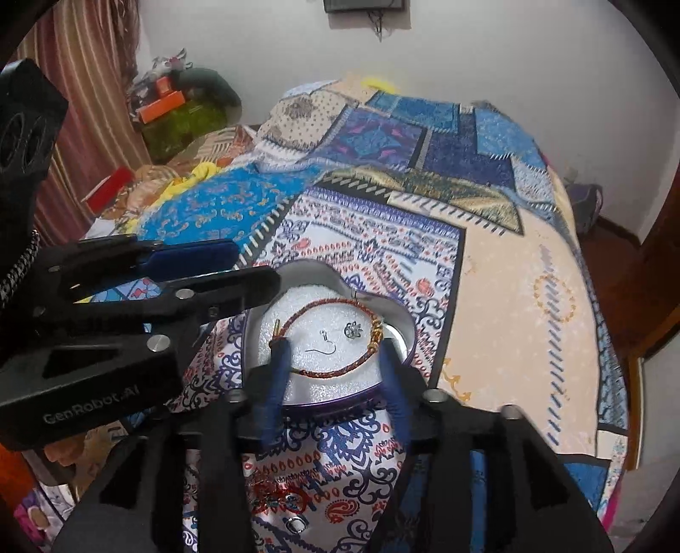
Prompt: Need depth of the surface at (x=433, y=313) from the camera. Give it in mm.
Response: 180

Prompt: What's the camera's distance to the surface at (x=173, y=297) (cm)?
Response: 7.5

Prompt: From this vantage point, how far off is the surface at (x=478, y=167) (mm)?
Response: 438

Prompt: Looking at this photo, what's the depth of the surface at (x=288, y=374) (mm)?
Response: 104

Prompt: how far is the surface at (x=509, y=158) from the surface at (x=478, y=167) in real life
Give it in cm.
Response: 10.0

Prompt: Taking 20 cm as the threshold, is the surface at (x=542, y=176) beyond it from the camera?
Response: yes

